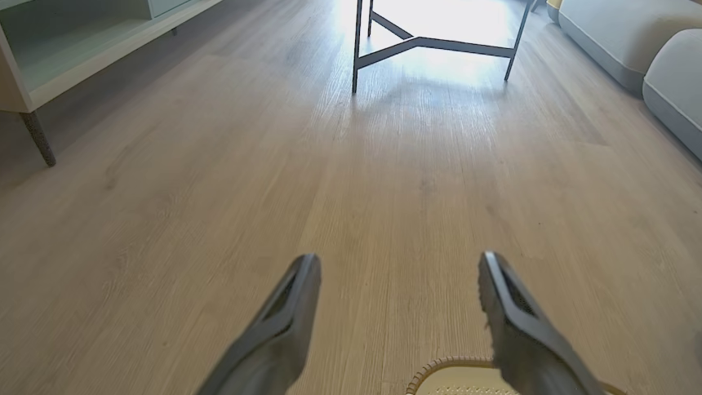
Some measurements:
- How far back from the lens is the spot at column 170, row 352?
- 0.650 meters
- For this image, determine the depth of the wooden floor at column 139, row 219.
- 0.889 meters
- Please tell me the depth of the spot at column 49, row 262 as seen from the camera.
- 0.794 meters
